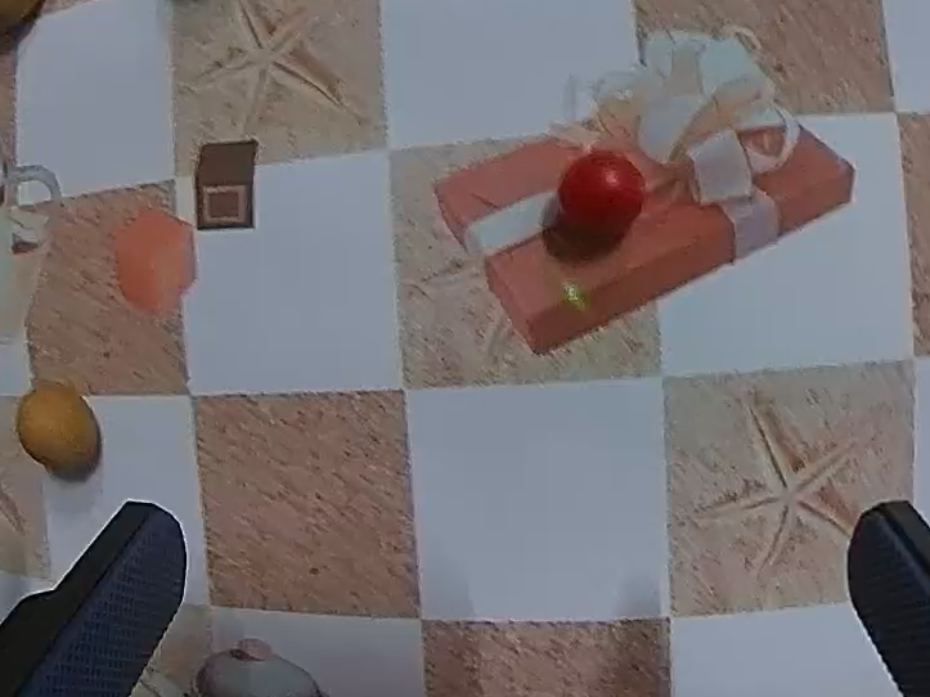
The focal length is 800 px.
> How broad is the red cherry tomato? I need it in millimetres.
20
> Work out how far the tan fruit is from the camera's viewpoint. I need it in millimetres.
204
